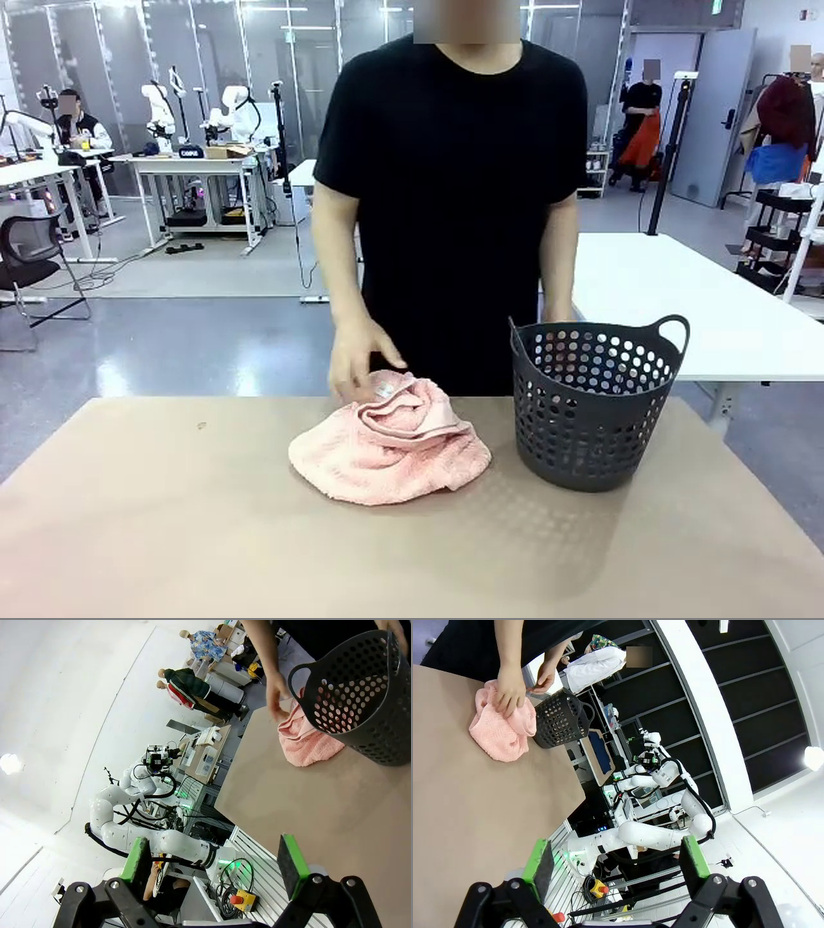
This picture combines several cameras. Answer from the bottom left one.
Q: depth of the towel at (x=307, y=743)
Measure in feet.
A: 2.2
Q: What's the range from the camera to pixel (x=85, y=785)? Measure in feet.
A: 12.2
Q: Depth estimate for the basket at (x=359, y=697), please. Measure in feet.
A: 1.5
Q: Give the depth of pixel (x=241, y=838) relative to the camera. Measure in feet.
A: 3.8
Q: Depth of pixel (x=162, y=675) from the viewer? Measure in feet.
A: 11.4
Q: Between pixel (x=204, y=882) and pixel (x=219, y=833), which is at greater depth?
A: pixel (x=219, y=833)
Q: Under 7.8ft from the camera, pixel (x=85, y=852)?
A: No.
